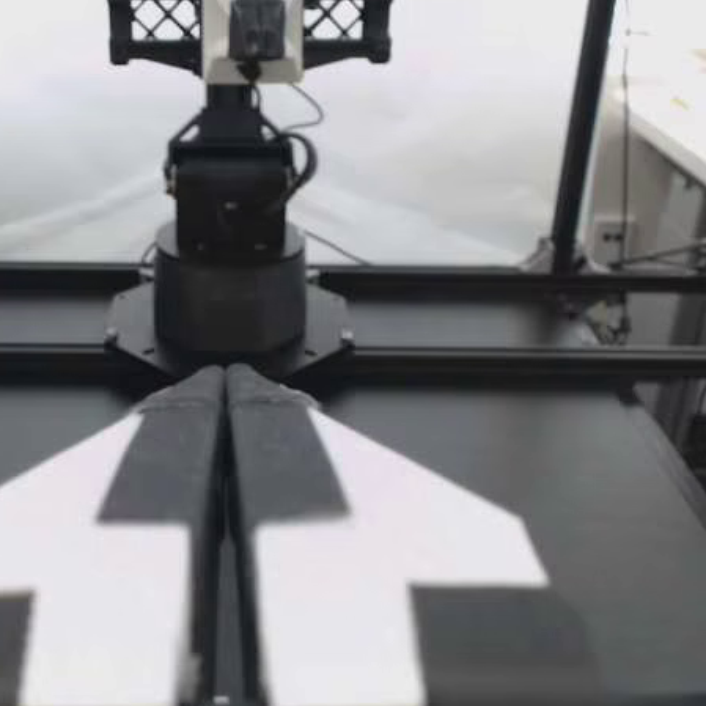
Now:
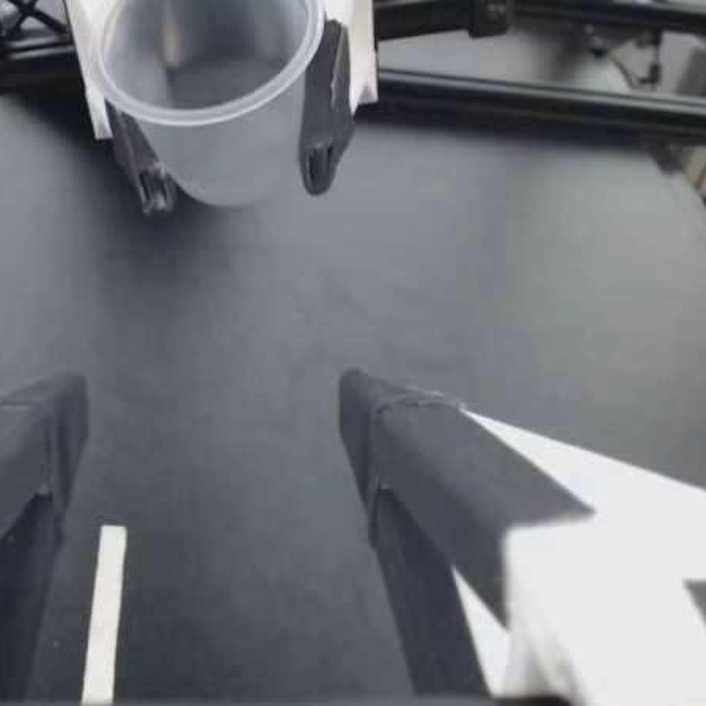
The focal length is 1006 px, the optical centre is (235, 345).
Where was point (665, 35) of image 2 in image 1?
[630, 294]
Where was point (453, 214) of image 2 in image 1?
[461, 454]
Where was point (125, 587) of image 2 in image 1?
out of view
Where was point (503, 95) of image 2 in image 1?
[495, 358]
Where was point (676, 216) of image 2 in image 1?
[637, 439]
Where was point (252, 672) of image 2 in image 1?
out of view
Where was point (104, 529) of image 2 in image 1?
[222, 698]
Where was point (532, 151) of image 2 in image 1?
[521, 400]
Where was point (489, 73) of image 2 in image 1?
[485, 341]
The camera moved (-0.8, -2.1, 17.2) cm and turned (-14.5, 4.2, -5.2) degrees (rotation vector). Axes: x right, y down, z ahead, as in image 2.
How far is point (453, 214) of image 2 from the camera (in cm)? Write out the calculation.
In image 1: (461, 454)
Lens distortion: small
Corrected for the turn = (461, 454) rotated by (14.5, -4.2, 5.2) degrees = (386, 215)
Disparity in x = 386 - 453 = -67 px
Pixels from centre = 386 - 235 = 151 px
Depth = (focal length × move right - pixels from centre × move ahead) / disparity = (1006 × (-0.8) - 151 × 17.2) / (-67) = (-804.8 - 2597.2) / (-67) = -3402 / (-67) = 50.8 cm
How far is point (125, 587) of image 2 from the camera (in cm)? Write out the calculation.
In image 1: out of view, so can't triangulate
Depth by eye ≈ 33.3 cm
